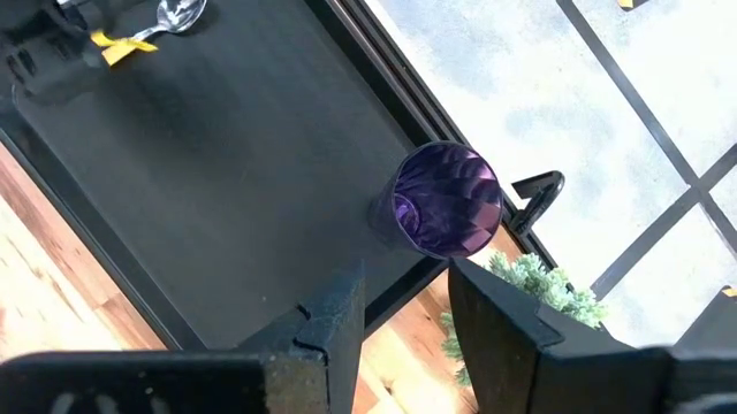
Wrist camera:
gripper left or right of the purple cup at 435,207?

Left

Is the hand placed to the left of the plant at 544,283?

Yep

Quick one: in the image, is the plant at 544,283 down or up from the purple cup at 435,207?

Down

